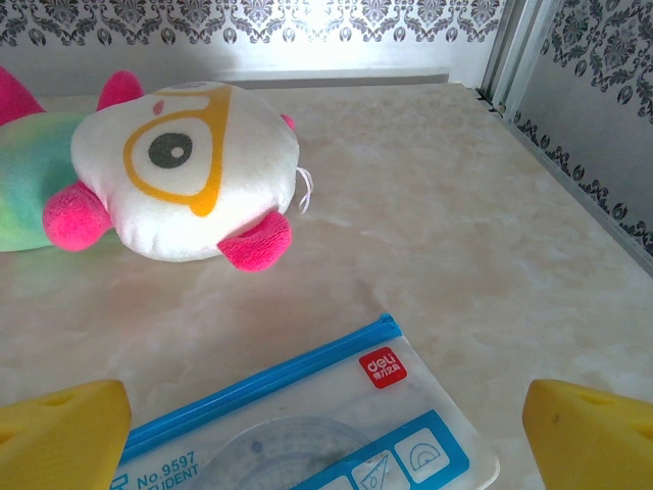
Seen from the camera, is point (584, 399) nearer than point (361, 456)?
Yes

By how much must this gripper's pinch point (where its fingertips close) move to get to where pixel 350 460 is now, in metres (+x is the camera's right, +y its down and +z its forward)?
(0.009, 0.048, 0.065)

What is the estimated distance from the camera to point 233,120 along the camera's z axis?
203 millimetres

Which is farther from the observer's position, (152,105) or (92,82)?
(92,82)

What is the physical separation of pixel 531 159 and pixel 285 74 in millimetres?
267

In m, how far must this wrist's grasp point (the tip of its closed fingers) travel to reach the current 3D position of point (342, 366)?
0.098

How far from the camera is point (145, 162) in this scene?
19.1 cm

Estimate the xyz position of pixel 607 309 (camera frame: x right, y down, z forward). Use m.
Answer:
(0.160, 0.034, 0.226)

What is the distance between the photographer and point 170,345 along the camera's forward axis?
198mm

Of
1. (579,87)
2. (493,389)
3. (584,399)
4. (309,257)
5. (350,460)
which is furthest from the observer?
(579,87)

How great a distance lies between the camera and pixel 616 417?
0.235 ft

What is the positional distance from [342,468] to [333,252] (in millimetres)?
126

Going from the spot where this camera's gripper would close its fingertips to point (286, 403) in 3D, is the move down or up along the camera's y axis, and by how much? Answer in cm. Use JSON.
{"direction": "down", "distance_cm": 3.2}

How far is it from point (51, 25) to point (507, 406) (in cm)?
48.1

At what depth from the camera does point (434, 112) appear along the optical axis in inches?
15.68

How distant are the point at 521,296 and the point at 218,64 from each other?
1.209 ft

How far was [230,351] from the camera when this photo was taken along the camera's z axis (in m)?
0.197

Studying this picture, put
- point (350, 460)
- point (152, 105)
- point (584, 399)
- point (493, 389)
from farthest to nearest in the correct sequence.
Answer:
1. point (152, 105)
2. point (493, 389)
3. point (350, 460)
4. point (584, 399)

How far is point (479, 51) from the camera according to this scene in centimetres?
46.0

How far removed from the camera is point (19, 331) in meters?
0.199

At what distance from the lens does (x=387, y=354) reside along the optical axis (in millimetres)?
195

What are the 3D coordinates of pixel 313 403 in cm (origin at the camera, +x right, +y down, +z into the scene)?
(-0.6, 6.7, 17.5)

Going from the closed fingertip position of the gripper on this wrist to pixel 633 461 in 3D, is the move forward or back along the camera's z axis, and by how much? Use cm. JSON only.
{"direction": "back", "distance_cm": 3.0}

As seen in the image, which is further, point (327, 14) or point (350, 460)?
point (327, 14)

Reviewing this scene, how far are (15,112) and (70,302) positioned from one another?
0.391 ft

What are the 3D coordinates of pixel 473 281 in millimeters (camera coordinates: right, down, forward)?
(87, 19, 237)

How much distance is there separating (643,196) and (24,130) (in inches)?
17.39
